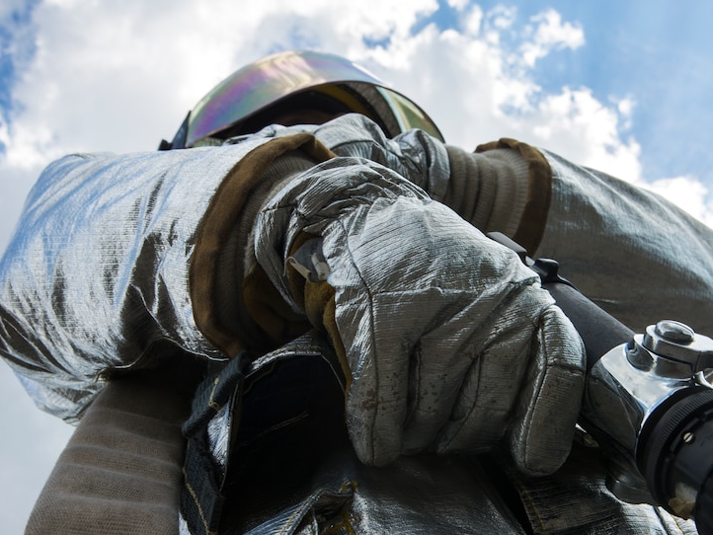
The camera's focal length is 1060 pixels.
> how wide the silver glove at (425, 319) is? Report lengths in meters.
0.135
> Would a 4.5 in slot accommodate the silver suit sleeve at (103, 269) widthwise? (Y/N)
N
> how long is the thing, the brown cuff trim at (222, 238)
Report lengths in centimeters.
13.6
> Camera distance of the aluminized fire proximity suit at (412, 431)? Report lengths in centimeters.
65.6
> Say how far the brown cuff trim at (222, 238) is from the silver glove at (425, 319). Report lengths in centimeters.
16.4
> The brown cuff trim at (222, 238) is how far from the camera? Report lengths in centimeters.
69.2
